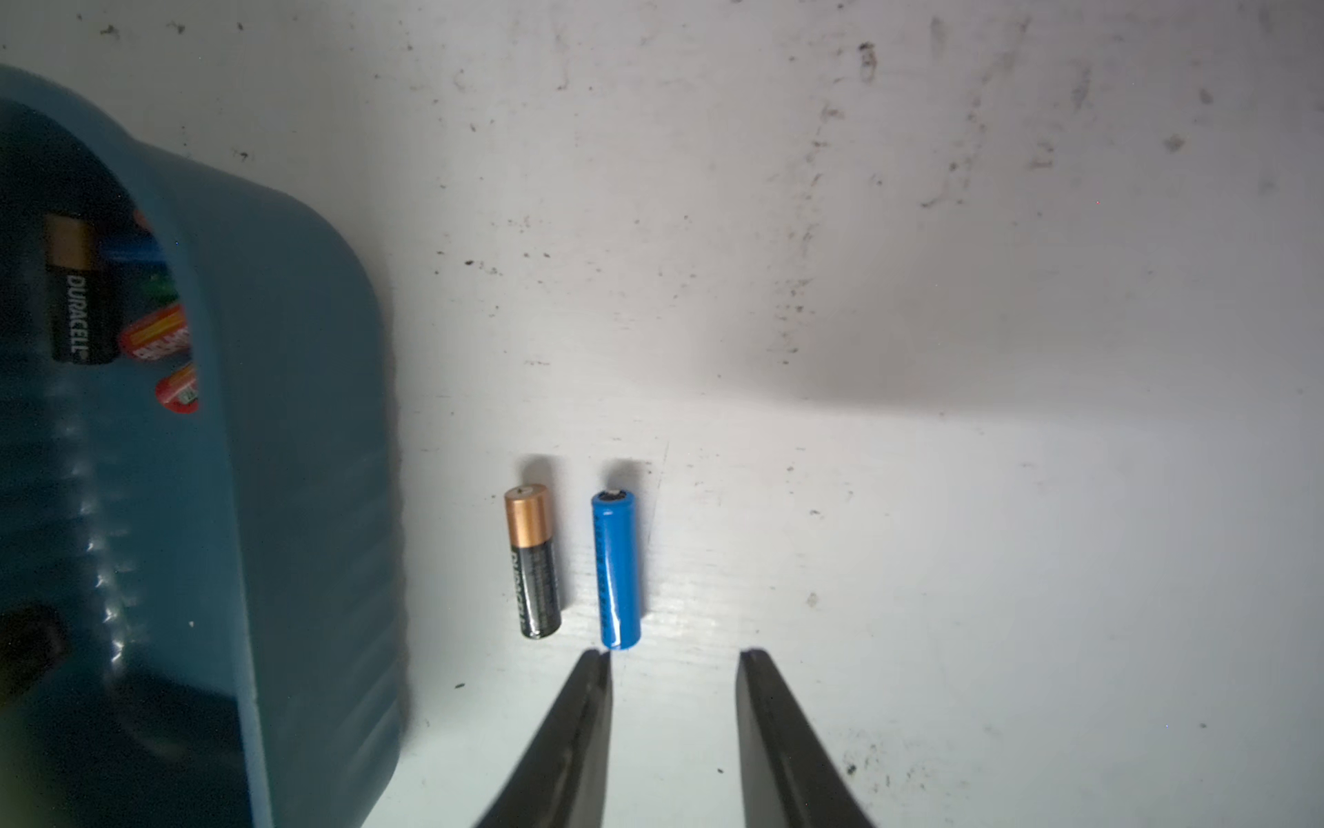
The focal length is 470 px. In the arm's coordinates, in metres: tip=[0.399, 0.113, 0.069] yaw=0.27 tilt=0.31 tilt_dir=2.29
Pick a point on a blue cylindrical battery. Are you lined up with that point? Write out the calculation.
Blue cylindrical battery: at (618, 570)
Spot straight below the gripper: (690, 540)
Offset right in the picture ≈ -0.021 m
Offset up in the picture ≈ -0.006 m
Picture right, in the arm's axes = (cos(yaw), sin(yaw)) = (cos(0.27), sin(0.27)) = (0.964, 0.267)
Picture up, in the arm's axes = (-sin(yaw), cos(yaw)) = (-0.267, 0.964)
Move = offset right * picture right + offset up * picture up = -0.021 * (0.964, 0.267) + (-0.006) * (-0.267, 0.964) = (-0.019, -0.011) m
Goal = tip + move = (0.399, 0.113) + (-0.019, -0.011) = (0.380, 0.102) m
Length of the move = sqrt((-0.019)^2 + (-0.011)^2) = 0.022 m
Lined up (within 0.02 m)? 0.022 >= 0.02, so no
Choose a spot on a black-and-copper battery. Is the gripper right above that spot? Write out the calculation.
Black-and-copper battery: at (534, 563)
Spot straight below the gripper: (690, 540)
Offset right in the picture ≈ -0.049 m
Offset up in the picture ≈ -0.006 m
Picture right, in the arm's axes = (cos(yaw), sin(yaw)) = (cos(0.27), sin(0.27)) = (0.964, 0.267)
Picture up, in the arm's axes = (-sin(yaw), cos(yaw)) = (-0.267, 0.964)
Move = offset right * picture right + offset up * picture up = -0.049 * (0.964, 0.267) + (-0.006) * (-0.267, 0.964) = (-0.046, -0.019) m
Goal = tip + move = (0.399, 0.113) + (-0.046, -0.019) = (0.353, 0.094) m
Length of the move = sqrt((-0.046)^2 + (-0.019)^2) = 0.050 m
Lined up (within 0.02 m)? 0.050 >= 0.02, so no
